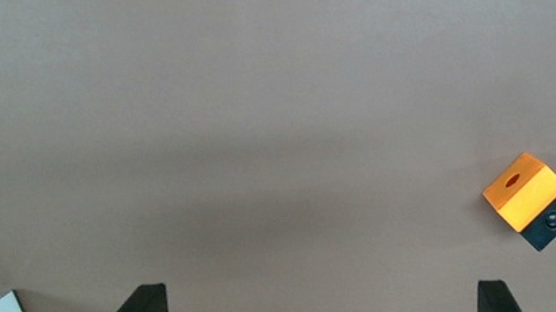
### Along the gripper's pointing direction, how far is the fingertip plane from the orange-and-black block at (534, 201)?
38.1 cm

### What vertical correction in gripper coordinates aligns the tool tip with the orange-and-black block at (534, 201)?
down: 9.4 cm

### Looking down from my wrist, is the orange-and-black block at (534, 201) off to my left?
no

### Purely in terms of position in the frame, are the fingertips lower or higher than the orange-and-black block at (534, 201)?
lower

